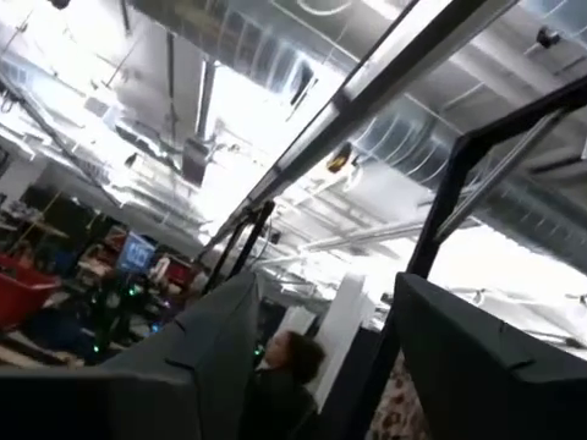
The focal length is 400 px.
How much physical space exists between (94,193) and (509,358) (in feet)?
19.572

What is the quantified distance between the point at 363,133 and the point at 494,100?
89.4cm

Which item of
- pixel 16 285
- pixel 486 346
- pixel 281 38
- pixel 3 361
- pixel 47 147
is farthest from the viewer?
pixel 47 147

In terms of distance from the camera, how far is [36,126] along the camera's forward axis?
5241 millimetres

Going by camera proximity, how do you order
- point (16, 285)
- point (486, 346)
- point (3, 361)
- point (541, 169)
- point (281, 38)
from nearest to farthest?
point (486, 346)
point (3, 361)
point (16, 285)
point (281, 38)
point (541, 169)

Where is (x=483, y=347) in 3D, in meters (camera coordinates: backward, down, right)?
(-0.065, 0.021, 0.032)

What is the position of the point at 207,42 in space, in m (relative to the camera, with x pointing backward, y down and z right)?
(-2.629, -1.180, -0.572)

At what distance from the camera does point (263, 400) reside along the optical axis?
1975mm

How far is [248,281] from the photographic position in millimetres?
96

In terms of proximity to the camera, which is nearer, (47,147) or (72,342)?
(72,342)

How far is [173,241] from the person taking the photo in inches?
217.92

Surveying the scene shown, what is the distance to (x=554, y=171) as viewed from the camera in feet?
9.459

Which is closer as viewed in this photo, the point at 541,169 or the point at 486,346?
the point at 486,346

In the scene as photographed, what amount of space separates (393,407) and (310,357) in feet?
5.822

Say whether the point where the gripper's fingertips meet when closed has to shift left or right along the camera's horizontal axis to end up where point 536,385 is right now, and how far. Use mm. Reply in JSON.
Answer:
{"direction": "right", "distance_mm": 23}

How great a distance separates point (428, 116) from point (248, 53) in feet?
4.365

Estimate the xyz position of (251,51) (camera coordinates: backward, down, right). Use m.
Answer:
(-2.536, -1.074, -0.270)

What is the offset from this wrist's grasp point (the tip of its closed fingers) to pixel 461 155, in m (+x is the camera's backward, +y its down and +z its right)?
(-0.733, -0.157, 0.348)

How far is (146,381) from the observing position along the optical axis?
42 millimetres

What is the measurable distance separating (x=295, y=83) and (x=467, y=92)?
1.184 m

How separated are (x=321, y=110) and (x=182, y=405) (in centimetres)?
226.1

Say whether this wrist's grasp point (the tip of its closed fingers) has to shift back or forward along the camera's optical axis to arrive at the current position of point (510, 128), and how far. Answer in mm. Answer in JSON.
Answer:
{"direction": "forward", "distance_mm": 637}

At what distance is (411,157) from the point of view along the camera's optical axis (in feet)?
9.535

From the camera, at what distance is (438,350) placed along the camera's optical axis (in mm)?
79

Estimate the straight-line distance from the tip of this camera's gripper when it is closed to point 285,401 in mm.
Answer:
2071

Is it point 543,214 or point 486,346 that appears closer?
point 486,346

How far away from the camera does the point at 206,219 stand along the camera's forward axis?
18.603 ft
